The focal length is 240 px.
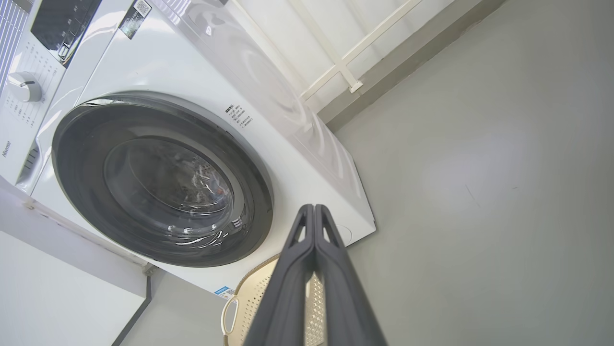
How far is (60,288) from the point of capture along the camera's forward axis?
1.190 metres

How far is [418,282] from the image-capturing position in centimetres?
46.9

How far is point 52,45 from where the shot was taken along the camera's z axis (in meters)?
0.364

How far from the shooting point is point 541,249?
1.205 feet

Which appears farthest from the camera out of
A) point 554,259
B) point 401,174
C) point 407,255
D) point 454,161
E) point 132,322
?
point 132,322

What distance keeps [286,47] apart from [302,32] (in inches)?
3.72

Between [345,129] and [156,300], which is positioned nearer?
[345,129]

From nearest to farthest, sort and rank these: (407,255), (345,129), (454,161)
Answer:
(407,255), (454,161), (345,129)

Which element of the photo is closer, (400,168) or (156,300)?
(400,168)

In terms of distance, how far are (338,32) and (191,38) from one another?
0.873 meters

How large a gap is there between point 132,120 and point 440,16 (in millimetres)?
1297

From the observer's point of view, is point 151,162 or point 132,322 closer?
point 151,162

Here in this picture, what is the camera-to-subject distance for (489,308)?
14.43 inches

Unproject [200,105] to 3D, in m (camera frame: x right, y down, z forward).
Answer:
(-0.189, -0.118, 0.418)

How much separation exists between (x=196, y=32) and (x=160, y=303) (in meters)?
1.466

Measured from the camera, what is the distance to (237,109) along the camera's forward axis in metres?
0.420

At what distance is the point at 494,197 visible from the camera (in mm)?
472

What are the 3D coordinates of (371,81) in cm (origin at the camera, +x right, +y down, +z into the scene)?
(31.0, -43.0, 111.8)

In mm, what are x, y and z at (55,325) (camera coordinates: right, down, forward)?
(-1331, 813, 1155)

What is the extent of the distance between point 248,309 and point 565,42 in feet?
3.644

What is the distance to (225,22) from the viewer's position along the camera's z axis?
542mm

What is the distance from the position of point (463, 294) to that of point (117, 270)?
1.811m

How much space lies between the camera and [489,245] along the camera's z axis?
0.424m
